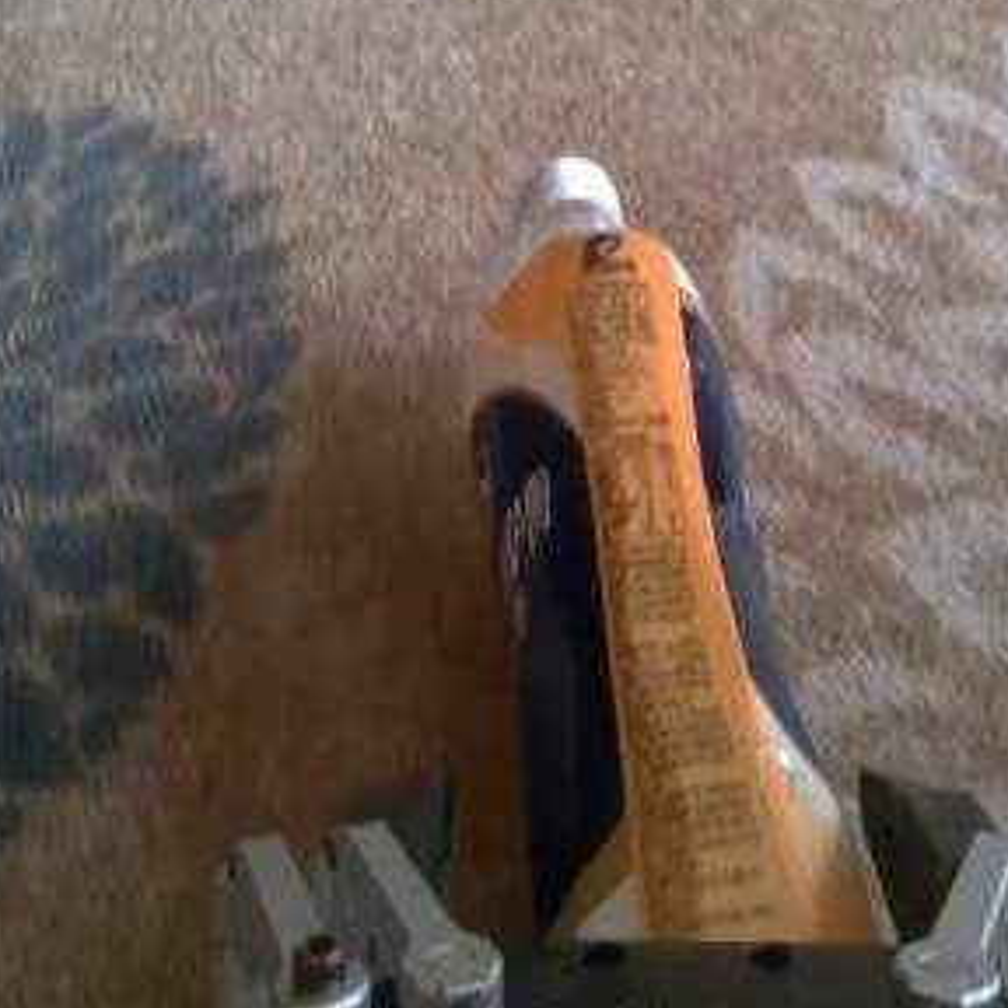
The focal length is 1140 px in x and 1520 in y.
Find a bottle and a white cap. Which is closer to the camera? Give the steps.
Bottle: at (684, 824), depth ≈ 18.1 cm
White cap: at (568, 197), depth ≈ 29.0 cm
Comparison: 18.1 < 29.0
Closer: bottle
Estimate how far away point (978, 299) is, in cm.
32.9
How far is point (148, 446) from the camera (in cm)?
31.4
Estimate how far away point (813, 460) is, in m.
0.300
